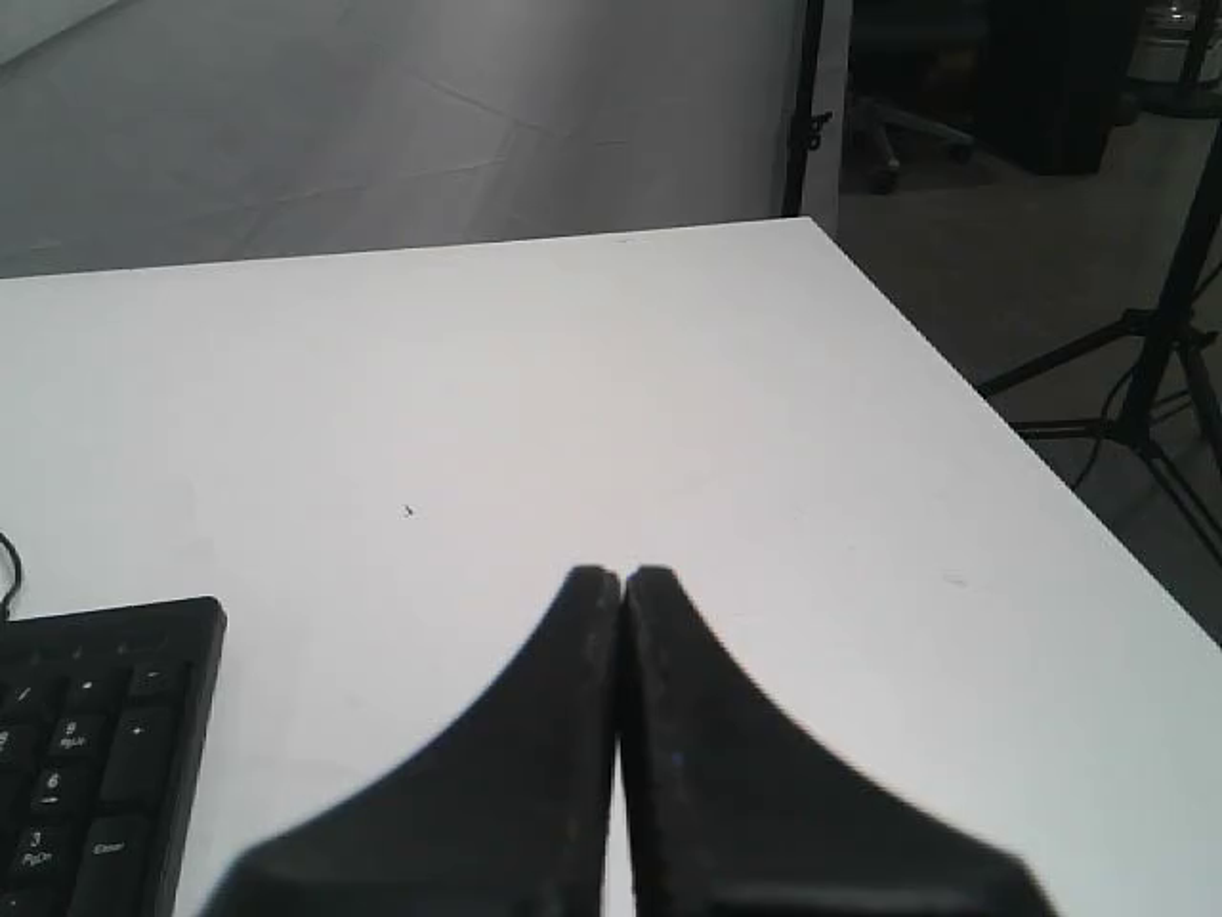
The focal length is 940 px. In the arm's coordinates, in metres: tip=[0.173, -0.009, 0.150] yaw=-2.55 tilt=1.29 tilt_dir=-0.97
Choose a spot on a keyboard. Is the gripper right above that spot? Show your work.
Keyboard: at (104, 688)
Going straight down, the gripper lands: below the image
Error right in the image ≈ -0.158 m
Error up in the image ≈ 0.111 m
Image right, in the arm's axes = (cos(yaw), sin(yaw)) = (cos(-2.55), sin(-2.55)) = (-0.830, -0.558)
Image up, in the arm's axes = (-sin(yaw), cos(yaw)) = (0.558, -0.830)
Move = error right × image right + error up × image up = -0.158 × (-0.830, -0.558) + 0.111 × (0.558, -0.830) = (0.193, -0.004) m
Target = tip + move = (0.173, -0.009) + (0.193, -0.004) = (0.366, -0.013) m
Distance to move = √(0.193² + (-0.004)²) = 0.193 m
Lined up (within 0.02 m)? 0.193 ≥ 0.02, so no
